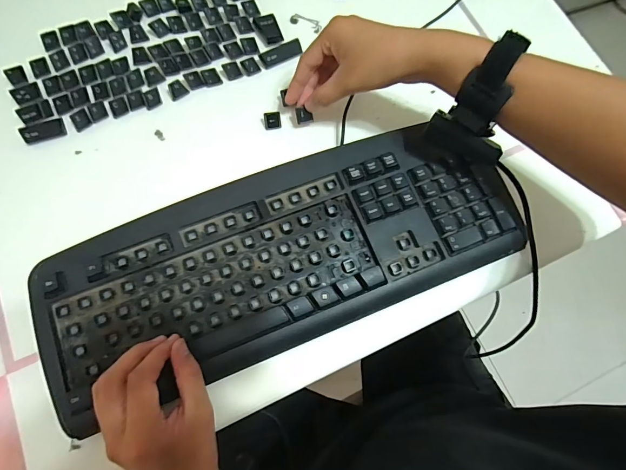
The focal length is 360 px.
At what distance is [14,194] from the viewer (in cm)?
35.2

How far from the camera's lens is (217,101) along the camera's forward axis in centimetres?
39.9

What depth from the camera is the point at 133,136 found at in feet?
1.234

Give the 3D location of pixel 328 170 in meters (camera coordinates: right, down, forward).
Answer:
(0.016, -0.064, 0.355)

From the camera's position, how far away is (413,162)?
0.360 metres

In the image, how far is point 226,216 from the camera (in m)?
0.340

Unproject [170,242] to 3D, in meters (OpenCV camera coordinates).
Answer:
(-0.132, 0.007, 0.329)

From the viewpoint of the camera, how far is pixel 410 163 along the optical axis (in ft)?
1.178

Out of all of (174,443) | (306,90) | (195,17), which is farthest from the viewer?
(195,17)

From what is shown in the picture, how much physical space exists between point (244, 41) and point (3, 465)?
0.458m

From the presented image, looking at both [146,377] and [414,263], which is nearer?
[146,377]

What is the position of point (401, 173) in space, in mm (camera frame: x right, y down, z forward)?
(89, -62, 354)

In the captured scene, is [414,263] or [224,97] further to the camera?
[224,97]

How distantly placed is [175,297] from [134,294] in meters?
0.036

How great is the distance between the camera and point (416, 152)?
1.193 feet

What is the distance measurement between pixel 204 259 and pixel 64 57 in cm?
28.8

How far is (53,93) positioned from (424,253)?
424 millimetres

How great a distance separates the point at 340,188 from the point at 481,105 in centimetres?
14.0

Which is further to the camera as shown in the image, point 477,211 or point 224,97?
point 224,97

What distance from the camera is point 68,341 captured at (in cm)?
30.5

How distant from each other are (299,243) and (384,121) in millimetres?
166

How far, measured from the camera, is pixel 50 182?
36.0 cm

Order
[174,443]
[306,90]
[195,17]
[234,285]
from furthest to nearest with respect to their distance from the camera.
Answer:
1. [195,17]
2. [306,90]
3. [234,285]
4. [174,443]
